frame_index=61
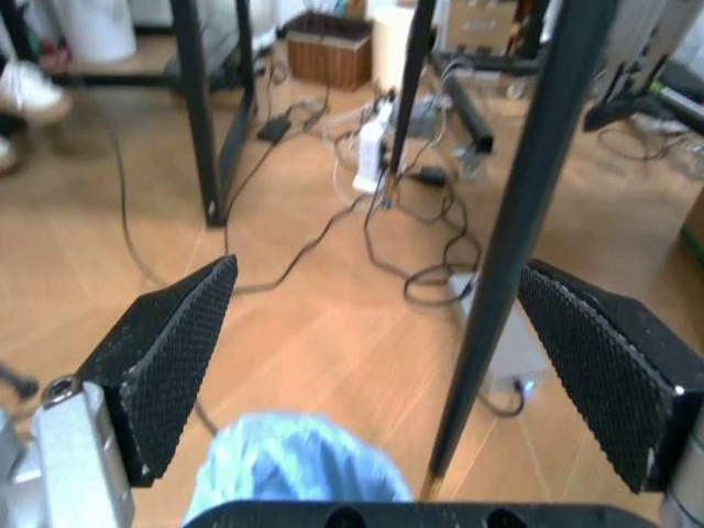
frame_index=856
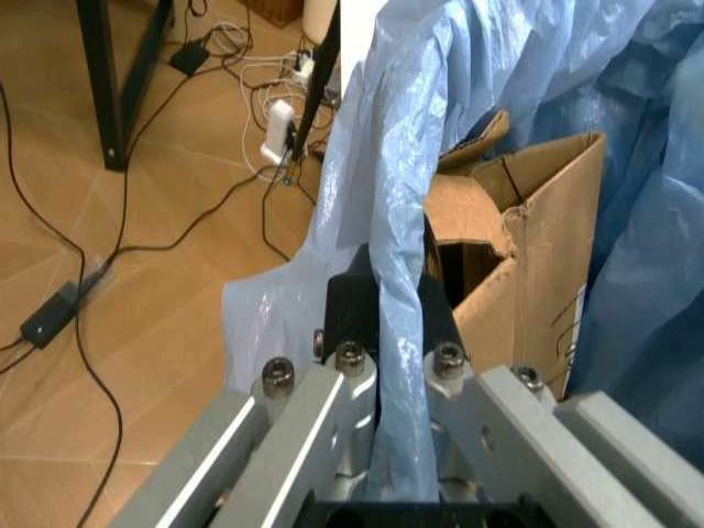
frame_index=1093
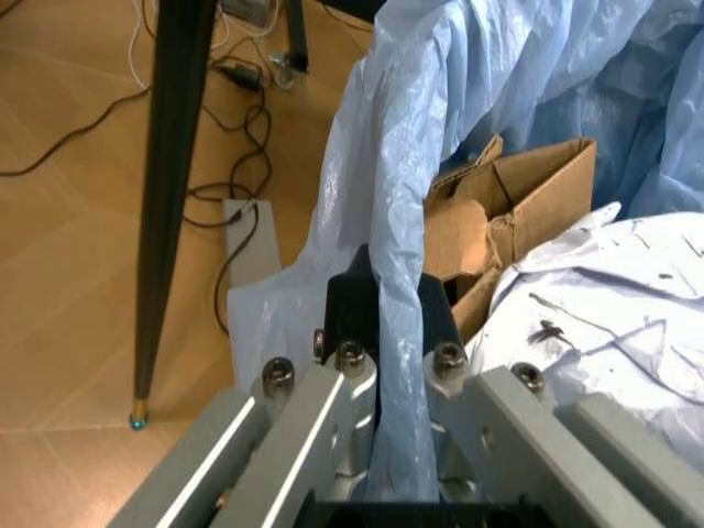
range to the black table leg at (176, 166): 38.5 cm.
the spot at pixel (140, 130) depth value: 101.0 cm.
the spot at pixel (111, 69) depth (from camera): 107.3 cm.
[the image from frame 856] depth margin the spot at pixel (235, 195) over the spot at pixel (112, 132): 20.1 cm.
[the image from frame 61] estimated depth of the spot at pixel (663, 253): 111.5 cm.
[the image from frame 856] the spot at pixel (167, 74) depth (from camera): 139.4 cm.
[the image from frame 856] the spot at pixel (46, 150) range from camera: 106.6 cm.
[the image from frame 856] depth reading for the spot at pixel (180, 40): 151.0 cm.
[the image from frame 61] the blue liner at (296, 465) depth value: 42.0 cm.
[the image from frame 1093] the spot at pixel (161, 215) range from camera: 41.8 cm.
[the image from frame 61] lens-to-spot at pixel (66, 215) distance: 111.4 cm.
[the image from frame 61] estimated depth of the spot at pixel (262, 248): 104.8 cm.
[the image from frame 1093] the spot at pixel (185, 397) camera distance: 77.4 cm.
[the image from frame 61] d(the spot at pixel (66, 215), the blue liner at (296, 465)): 112.9 cm.
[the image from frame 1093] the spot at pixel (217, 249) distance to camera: 95.3 cm.
